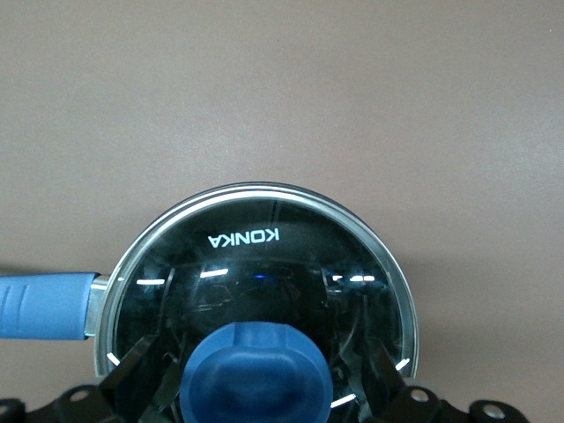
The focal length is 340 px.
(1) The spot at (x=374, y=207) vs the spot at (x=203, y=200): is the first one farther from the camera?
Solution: yep
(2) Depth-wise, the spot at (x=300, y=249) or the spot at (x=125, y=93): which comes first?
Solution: The spot at (x=300, y=249) is closest.
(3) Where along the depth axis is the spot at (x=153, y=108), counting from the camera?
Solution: About 262 millimetres from the camera.
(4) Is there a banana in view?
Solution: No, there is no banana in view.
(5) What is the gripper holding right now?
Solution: The gripper doesn't appear to be holding anything.
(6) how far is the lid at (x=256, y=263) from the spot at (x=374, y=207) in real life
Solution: roughly 133 millimetres
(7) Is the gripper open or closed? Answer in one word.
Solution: Open
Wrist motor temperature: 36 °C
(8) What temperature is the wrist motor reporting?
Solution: The wrist motor is reporting 36 °C.
